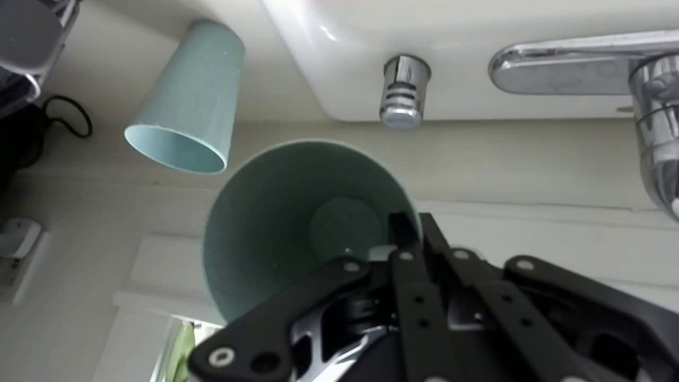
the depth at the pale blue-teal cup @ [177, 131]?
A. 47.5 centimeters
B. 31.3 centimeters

B

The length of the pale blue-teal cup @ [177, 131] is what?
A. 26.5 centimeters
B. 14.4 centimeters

B

